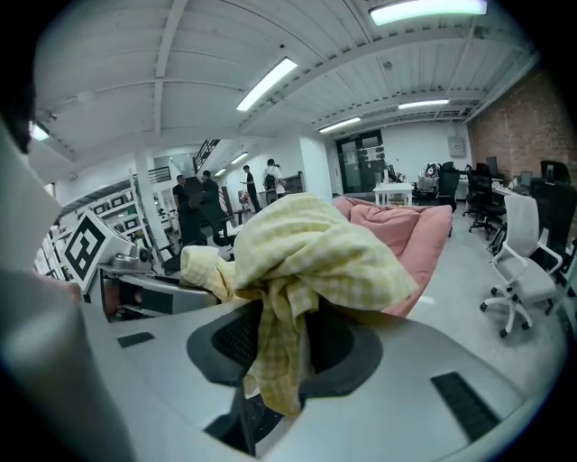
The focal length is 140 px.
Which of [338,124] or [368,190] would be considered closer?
[338,124]

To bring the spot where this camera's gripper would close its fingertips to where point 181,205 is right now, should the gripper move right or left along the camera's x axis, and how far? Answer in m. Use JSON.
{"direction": "left", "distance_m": 1.482}

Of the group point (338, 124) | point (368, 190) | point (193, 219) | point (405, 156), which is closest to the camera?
point (193, 219)

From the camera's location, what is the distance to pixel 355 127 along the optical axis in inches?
152.24

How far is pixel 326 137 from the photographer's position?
180.56 inches

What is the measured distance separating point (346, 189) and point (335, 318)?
607.9 centimetres

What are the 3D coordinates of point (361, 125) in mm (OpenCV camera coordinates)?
(2535, -3547, 3736)

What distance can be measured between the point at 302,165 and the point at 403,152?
3685 millimetres

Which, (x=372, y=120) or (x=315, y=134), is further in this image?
(x=315, y=134)

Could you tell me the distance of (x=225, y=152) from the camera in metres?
4.21

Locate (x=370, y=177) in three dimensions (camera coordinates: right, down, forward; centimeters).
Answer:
(315.1, -195.4, 459.6)

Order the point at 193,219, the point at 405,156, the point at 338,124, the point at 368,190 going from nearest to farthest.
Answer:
the point at 193,219 → the point at 338,124 → the point at 405,156 → the point at 368,190

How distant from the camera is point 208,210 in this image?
68.60 inches

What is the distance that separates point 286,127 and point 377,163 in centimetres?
350.0

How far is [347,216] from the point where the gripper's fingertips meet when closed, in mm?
740

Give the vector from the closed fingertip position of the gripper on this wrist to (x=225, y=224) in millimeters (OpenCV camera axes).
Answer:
(-816, -106, 1587)

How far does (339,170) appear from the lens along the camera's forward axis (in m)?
5.29

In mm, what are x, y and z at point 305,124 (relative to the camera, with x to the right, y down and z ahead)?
(514, -3228, 3657)

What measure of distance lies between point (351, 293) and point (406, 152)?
19.288ft

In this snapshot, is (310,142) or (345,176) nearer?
(310,142)

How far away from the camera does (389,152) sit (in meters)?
3.88

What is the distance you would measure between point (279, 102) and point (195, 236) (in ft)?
8.53

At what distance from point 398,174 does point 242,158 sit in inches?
215.45

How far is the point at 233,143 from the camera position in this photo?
3654 millimetres

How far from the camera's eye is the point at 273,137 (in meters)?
3.99

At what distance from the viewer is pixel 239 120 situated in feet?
9.01
